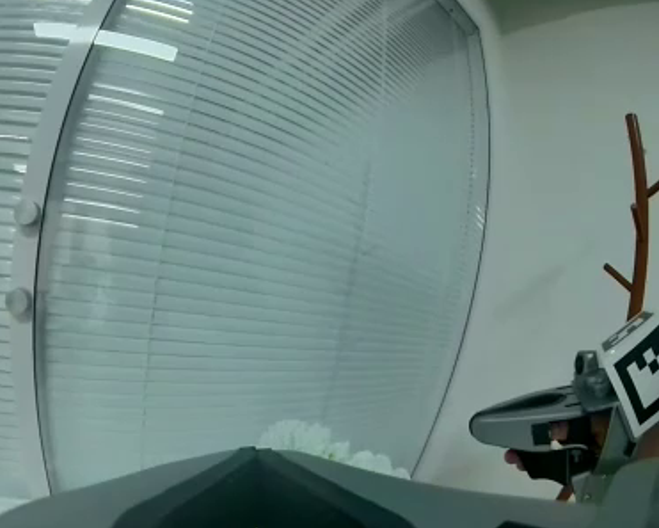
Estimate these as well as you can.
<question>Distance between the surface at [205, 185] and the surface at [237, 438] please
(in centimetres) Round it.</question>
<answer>roughly 44 centimeters</answer>
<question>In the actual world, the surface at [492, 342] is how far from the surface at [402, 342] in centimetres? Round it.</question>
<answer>Close to 38 centimeters.</answer>
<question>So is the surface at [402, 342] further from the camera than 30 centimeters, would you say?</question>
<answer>yes</answer>
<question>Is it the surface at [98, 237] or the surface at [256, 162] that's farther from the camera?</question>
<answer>Farther: the surface at [256, 162]</answer>
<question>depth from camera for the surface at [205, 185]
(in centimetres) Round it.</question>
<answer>Somewhere near 36 centimeters.</answer>
